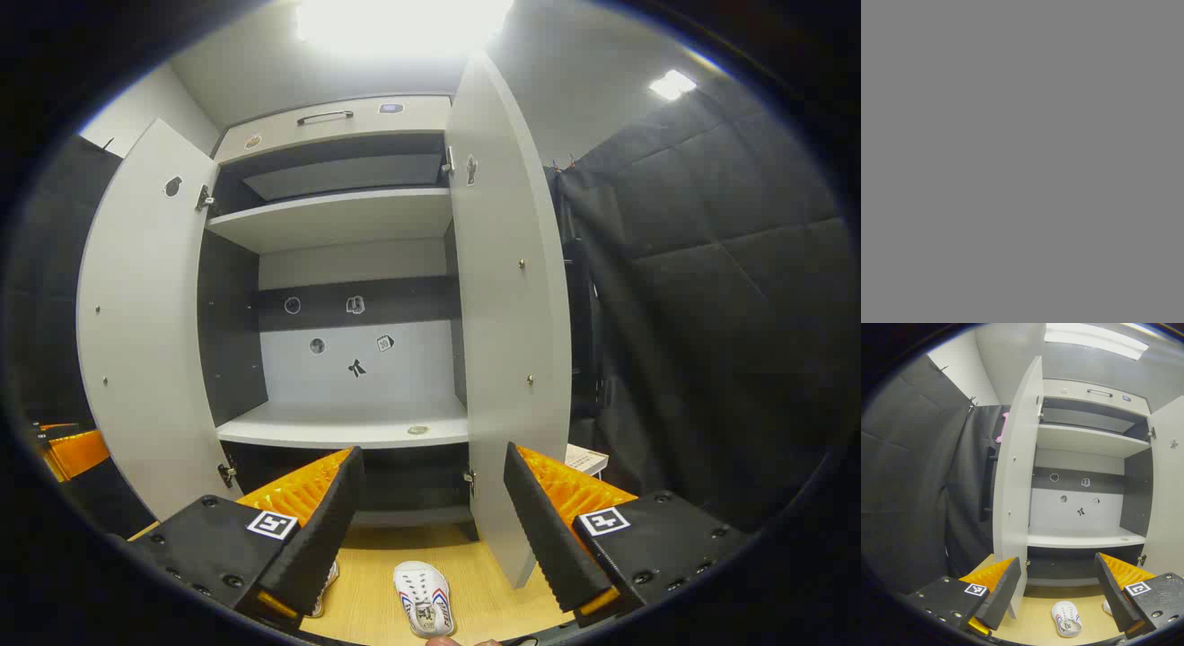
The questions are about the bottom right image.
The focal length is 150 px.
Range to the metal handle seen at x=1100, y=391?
~50.1 cm
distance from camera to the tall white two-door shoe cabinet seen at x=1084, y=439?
~57.3 cm
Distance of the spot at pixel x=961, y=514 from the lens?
~88.1 cm
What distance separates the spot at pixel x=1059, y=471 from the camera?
~73.2 cm
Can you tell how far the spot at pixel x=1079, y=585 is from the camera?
~38.7 cm
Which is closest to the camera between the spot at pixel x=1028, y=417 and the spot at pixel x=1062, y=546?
the spot at pixel x=1028, y=417
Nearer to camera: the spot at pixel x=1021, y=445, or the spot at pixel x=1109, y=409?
the spot at pixel x=1021, y=445
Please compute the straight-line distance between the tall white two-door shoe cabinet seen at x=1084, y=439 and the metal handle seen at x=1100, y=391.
~33.2 cm
